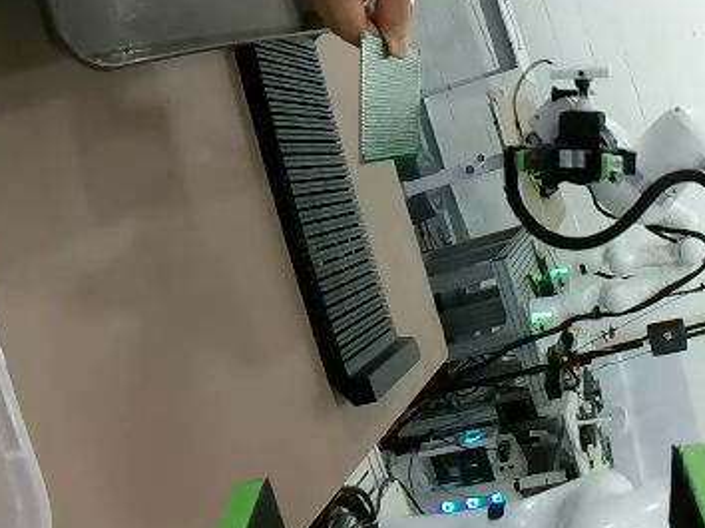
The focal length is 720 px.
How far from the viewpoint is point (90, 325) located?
49.3 cm

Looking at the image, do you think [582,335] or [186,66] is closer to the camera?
[186,66]

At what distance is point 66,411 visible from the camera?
1.471 ft

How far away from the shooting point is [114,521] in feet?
1.50

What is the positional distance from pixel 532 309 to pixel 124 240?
220.9 centimetres

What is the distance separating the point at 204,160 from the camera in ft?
2.23

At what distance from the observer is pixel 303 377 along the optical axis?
748 millimetres

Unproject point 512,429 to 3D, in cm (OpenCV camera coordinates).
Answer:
(63.1, 66.3, 277.9)

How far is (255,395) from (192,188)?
0.20 metres

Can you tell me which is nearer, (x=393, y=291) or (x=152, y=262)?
(x=152, y=262)

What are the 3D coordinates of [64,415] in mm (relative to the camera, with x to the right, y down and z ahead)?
(-192, 98, 446)

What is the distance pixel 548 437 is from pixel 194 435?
2.46 m

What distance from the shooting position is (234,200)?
71.0 centimetres

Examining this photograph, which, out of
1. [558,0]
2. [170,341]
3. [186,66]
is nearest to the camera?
[170,341]

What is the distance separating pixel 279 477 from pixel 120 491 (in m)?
0.21

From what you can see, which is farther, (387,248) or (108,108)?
(387,248)

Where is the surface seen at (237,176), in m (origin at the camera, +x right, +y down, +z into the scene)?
(-0.117, -0.088, 0.725)

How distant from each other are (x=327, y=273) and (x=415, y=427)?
231.1 cm

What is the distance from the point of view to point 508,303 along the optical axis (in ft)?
8.72

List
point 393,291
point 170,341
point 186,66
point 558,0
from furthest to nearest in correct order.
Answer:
point 558,0
point 393,291
point 186,66
point 170,341

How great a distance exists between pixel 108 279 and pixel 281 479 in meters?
0.26

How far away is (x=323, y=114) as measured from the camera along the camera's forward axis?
90.9cm

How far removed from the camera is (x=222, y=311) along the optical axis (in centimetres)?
64.8
